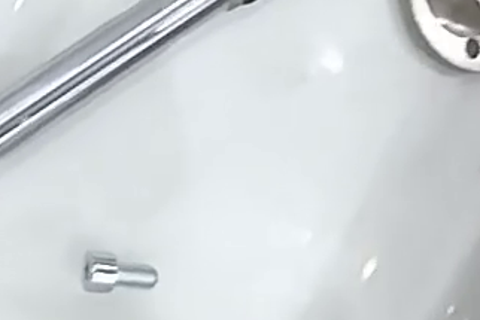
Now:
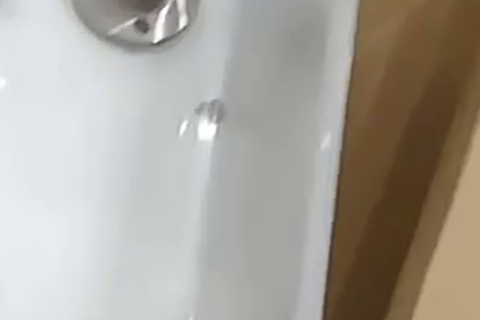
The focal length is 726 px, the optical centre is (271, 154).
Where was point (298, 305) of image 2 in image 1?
out of view
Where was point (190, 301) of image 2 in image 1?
out of view
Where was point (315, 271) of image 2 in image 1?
out of view
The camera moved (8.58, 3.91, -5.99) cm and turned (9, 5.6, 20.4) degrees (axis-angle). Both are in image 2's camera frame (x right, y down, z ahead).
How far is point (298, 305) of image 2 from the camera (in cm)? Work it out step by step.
Same point in image 1: out of view, so can't triangulate
Depth ≈ 21.7 cm
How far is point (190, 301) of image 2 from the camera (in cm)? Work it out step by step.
Same point in image 1: out of view, so can't triangulate
Depth ≈ 29.6 cm
